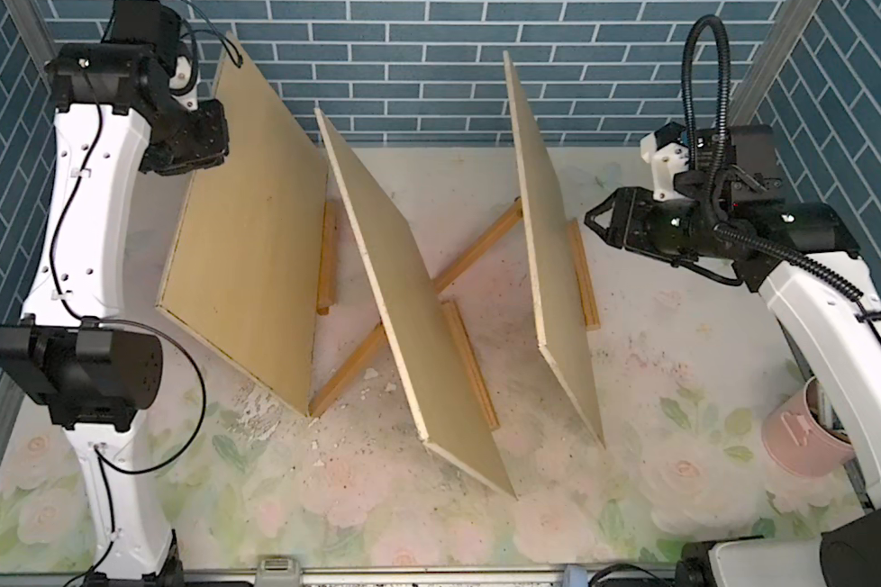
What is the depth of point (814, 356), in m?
0.50
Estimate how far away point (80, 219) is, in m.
0.52
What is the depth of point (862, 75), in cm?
91.9
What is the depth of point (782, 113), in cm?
110.2
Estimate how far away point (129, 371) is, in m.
0.52
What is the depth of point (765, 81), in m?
1.15
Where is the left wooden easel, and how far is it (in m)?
(327, 287), 0.967 m
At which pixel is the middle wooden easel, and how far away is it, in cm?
(331, 291), 96.3 cm
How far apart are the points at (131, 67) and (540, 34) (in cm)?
73.1
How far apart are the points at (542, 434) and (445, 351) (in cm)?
17.0
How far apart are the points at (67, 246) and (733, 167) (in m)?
0.57
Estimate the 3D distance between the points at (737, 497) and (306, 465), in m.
0.56
